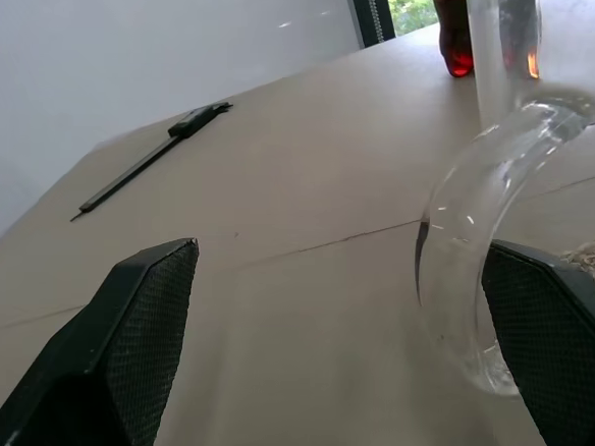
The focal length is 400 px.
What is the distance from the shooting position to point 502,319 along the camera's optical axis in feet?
0.29

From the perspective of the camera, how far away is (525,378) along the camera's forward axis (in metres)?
0.08

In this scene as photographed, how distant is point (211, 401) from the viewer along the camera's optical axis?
137 millimetres

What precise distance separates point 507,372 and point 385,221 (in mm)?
93

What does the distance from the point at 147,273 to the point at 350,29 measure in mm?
963

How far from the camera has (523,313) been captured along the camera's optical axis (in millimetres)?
80

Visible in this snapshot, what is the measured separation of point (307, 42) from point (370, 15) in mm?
160

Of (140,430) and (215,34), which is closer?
(140,430)

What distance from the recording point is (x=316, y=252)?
0.617 ft

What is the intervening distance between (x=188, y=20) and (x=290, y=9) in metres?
0.21

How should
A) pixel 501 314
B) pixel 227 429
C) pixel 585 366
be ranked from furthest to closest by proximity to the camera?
pixel 227 429 → pixel 501 314 → pixel 585 366

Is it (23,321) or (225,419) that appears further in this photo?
(23,321)

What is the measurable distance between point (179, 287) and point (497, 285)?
0.07m

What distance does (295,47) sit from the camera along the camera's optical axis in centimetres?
87.5

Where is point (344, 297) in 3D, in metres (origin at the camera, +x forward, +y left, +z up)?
(0.156, -0.018, -0.029)

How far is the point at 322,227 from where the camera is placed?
20.2 cm

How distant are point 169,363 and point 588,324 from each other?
0.240 ft

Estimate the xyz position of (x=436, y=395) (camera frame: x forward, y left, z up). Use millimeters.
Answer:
(110, -38, -47)

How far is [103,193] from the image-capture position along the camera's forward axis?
0.37 m

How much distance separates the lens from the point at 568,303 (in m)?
0.07

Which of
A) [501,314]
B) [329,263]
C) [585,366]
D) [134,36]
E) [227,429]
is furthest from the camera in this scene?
[134,36]

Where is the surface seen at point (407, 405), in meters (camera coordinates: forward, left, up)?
(0.112, -0.031, -0.051)

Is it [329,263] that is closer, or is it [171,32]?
[329,263]
